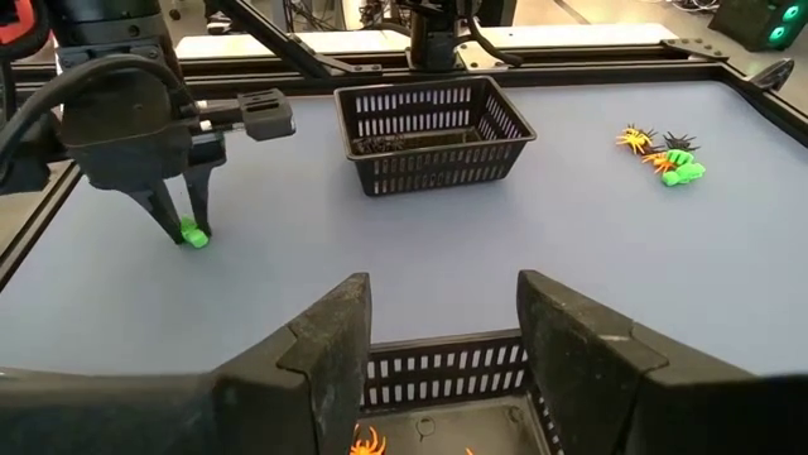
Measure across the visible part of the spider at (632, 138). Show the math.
Real size ≈ 3.1 cm
Edges: (620, 135), (651, 144)
Size in pixels = √((651 − 620)² + (144 − 135)²) = 32 px
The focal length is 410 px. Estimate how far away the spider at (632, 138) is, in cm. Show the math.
Distance from the camera = focal length × real size ÷ size in pixels = 410 × 3.1 ÷ 32 = 39.7 cm
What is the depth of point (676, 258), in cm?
31.5
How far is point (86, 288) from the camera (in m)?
0.289
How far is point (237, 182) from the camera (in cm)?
36.9
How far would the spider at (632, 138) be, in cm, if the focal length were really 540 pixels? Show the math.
Distance from the camera = focal length × real size ÷ size in pixels = 540 × 3.1 ÷ 32 = 52.3 cm
